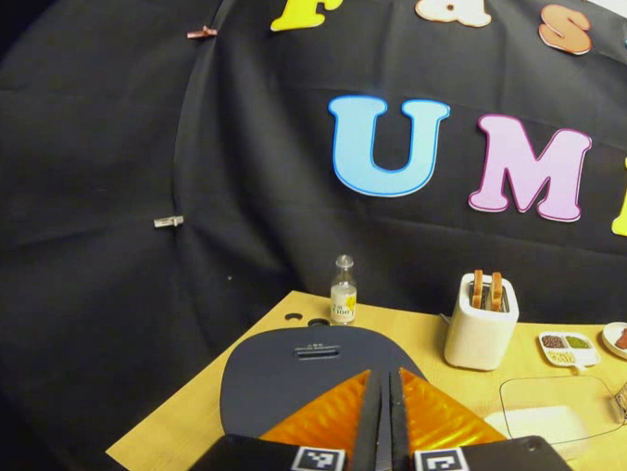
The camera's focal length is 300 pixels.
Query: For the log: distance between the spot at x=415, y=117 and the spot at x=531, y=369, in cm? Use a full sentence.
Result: The Euclidean distance from the spot at x=415, y=117 to the spot at x=531, y=369 measures 77.7 cm.
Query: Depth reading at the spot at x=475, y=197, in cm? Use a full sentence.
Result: The range from the camera to the spot at x=475, y=197 is 69.9 cm.
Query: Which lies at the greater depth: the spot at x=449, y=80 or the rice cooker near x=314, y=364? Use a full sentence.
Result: Depth comparison of the spot at x=449, y=80 and the rice cooker near x=314, y=364: the farther is the spot at x=449, y=80.
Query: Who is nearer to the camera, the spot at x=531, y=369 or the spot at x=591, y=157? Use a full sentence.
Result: Checking the spot at x=531, y=369 against the spot at x=591, y=157, the one with less depth is the spot at x=531, y=369.
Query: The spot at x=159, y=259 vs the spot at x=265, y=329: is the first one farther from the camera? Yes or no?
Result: Yes
